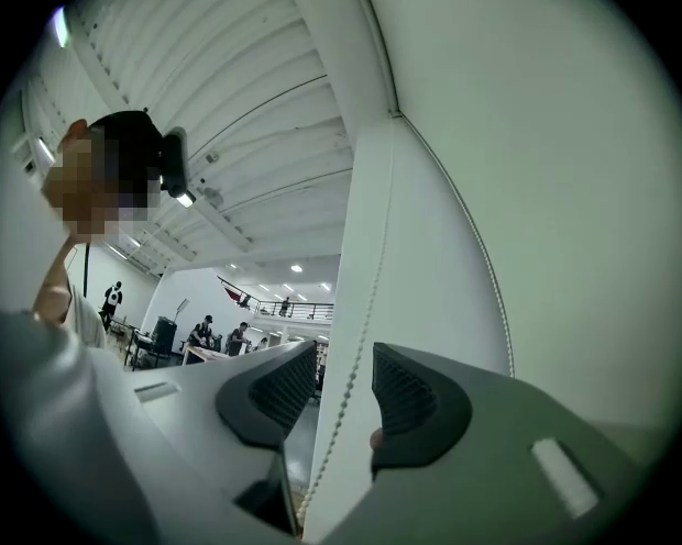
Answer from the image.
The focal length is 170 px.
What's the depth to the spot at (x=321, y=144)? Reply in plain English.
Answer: About 101 cm from the camera.
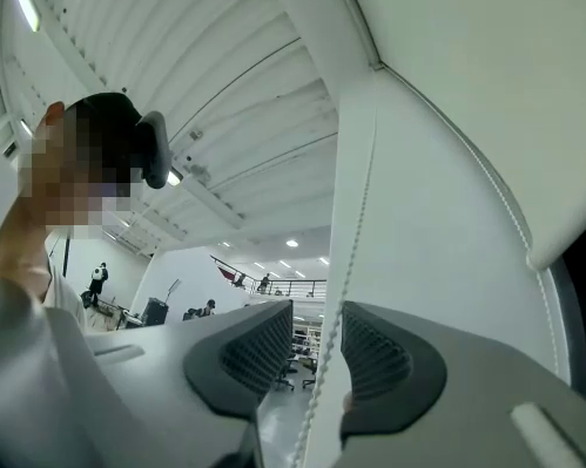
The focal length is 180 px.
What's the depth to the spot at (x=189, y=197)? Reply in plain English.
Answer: About 229 cm from the camera.
